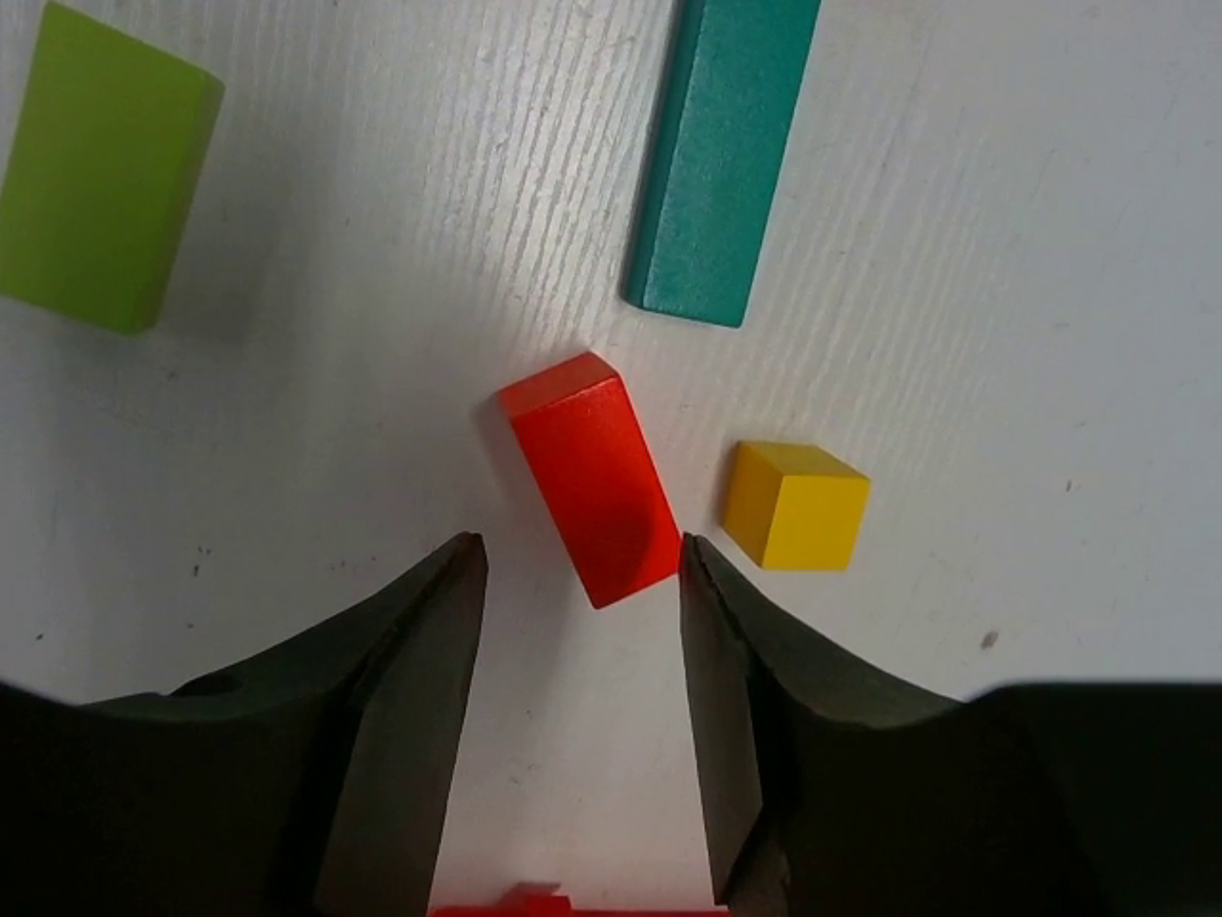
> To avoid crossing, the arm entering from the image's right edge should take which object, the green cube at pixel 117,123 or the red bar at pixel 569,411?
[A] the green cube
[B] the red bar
B
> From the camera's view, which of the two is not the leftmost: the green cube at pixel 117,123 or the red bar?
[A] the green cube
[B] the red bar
B
